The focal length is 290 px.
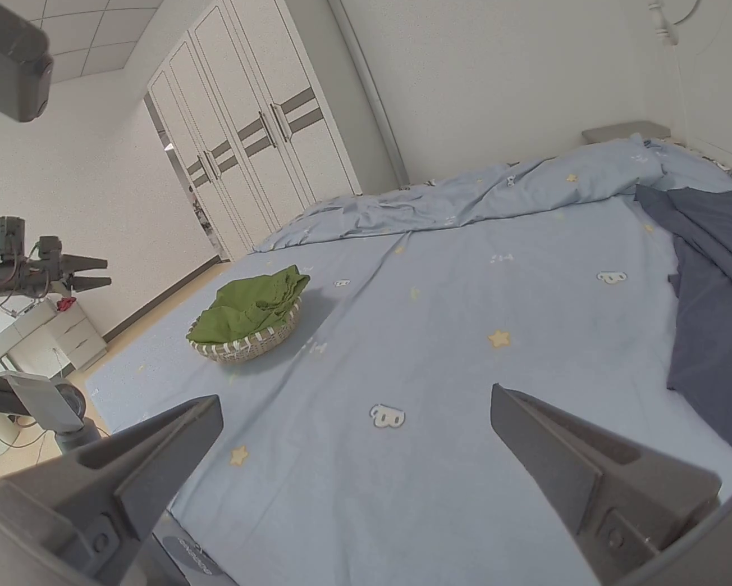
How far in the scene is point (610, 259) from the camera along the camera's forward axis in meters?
0.45

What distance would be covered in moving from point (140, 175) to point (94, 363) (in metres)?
2.20

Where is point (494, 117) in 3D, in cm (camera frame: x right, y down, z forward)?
(76.1, -99.0, 142.0)

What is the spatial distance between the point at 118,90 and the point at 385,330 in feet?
14.38

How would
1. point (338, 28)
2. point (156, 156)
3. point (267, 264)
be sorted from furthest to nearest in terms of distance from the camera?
point (156, 156) > point (338, 28) > point (267, 264)

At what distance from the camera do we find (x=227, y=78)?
1.40 metres

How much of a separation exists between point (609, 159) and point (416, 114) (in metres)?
1.28

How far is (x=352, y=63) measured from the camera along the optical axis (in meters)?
1.50

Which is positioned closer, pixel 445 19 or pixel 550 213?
pixel 550 213

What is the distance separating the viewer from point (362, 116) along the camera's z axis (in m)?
1.57

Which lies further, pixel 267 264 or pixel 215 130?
pixel 215 130

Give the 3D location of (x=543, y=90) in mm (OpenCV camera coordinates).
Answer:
(992, -1064, 1210)

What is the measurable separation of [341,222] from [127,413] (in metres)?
0.93

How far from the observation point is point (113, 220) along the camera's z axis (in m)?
2.49

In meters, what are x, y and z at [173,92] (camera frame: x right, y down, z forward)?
(-1.488, -1.504, 1.631)

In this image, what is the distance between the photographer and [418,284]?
0.63 m

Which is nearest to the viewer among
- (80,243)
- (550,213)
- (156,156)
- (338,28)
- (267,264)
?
(550,213)

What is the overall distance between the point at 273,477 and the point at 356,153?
1538 millimetres

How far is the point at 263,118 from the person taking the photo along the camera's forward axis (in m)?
1.49

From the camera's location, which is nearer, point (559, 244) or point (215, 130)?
point (559, 244)

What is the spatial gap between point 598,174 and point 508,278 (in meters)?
0.47

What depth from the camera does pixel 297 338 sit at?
0.61 metres

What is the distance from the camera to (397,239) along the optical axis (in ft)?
2.93
